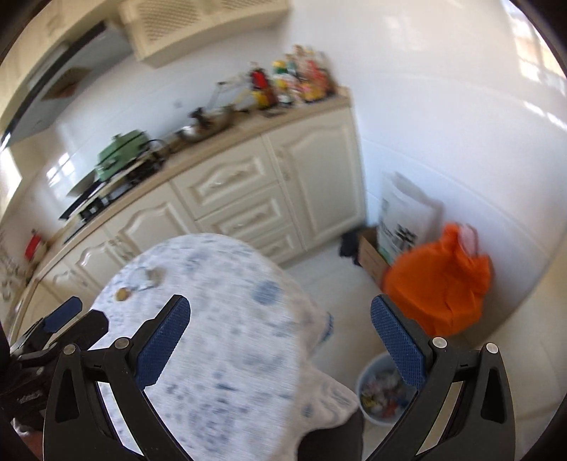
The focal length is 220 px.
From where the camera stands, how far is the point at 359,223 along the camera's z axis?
47.66 inches

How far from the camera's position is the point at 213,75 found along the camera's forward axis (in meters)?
1.00

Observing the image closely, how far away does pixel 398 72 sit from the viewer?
461 mm

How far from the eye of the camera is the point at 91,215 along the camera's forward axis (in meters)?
0.80

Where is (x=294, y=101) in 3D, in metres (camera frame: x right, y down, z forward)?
(0.074, -0.594, 0.866)

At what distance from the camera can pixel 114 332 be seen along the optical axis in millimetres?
322

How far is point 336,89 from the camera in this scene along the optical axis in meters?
0.81

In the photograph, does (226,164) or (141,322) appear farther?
(226,164)

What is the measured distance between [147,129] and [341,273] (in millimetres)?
1412

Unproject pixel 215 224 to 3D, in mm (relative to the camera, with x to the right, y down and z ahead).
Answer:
(-277, -39, 936)

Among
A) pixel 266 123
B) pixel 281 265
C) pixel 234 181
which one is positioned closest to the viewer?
pixel 266 123

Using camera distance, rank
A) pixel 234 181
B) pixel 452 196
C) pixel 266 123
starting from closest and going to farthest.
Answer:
pixel 452 196, pixel 266 123, pixel 234 181

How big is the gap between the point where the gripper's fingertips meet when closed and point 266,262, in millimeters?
216

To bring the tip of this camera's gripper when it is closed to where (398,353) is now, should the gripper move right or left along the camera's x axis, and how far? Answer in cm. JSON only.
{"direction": "right", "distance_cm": 5.0}

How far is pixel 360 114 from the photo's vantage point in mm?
777

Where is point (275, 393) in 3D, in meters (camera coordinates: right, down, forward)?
(-0.003, 0.171, 0.190)

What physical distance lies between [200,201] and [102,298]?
1.792ft

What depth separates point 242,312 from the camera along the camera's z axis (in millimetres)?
284

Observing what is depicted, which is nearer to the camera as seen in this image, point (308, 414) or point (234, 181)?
point (308, 414)

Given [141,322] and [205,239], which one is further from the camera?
[205,239]

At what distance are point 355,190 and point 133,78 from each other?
4.784 ft

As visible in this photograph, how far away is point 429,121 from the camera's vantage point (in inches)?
18.46

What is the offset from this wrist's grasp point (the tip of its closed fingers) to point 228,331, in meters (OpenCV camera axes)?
(-0.067, 0.094, 0.138)

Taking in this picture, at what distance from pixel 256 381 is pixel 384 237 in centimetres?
77.1

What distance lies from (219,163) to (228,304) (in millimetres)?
632

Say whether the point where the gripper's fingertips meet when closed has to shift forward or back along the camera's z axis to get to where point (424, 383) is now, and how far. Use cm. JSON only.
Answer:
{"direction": "back", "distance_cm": 8.6}

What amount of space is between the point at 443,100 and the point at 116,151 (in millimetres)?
1171
